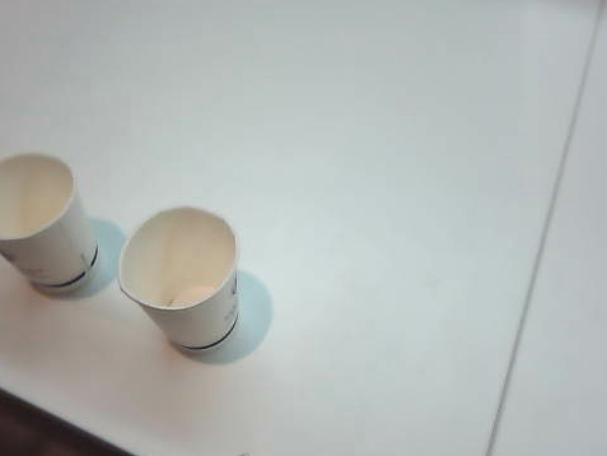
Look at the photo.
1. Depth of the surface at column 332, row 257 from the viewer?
Approximately 449mm
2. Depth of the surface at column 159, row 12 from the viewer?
Approximately 664mm
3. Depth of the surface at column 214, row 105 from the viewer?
Approximately 562mm
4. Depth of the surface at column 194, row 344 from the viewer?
Approximately 380mm
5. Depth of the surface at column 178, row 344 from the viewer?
Approximately 403mm
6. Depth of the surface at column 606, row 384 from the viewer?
Approximately 385mm
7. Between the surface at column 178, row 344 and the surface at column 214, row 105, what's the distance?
Approximately 257mm
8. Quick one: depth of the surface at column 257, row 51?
Approximately 614mm
